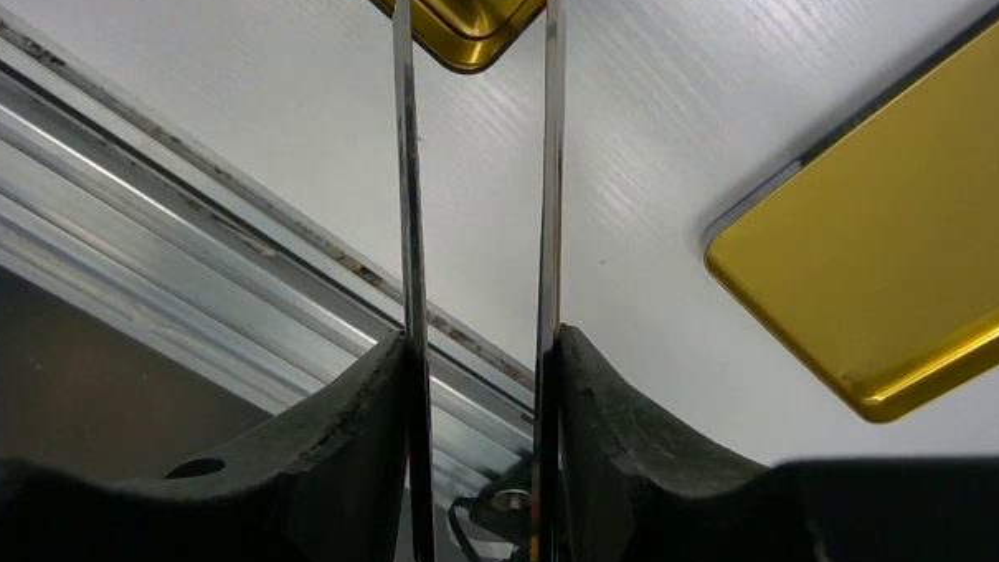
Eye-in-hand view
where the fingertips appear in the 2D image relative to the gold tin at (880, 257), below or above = below
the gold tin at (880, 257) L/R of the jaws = right
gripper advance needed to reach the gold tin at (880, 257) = 12.7 cm
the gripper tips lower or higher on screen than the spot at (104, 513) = higher
